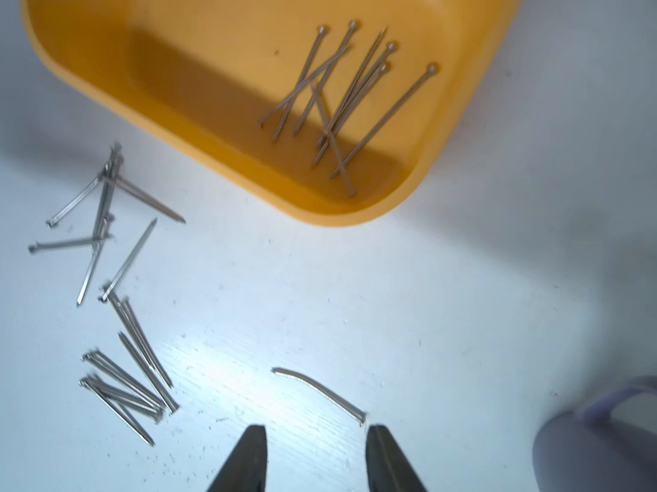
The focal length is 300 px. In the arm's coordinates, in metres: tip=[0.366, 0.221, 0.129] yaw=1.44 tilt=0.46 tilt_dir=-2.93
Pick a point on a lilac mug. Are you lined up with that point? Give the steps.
Lilac mug: at (630, 467)
Spot straight below the gripper: (342, 338)
Error right in the picture ≈ 0.137 m
Error up in the picture ≈ -0.037 m
Picture right, in the arm's axes = (cos(yaw), sin(yaw)) = (cos(1.44), sin(1.44)) = (0.130, 0.991)
Picture up, in the arm's axes = (-sin(yaw), cos(yaw)) = (-0.991, 0.130)
Move = error right × picture right + error up × picture up = 0.137 × (0.130, 0.991) + (-0.037) × (-0.991, 0.130) = (0.054, 0.131) m
Goal = tip + move = (0.366, 0.221) + (0.054, 0.131) = (0.420, 0.352) m
Distance to move = √(0.054² + 0.131²) = 0.142 m
Lined up (within 0.02 m)? 0.142 ≥ 0.02, so no
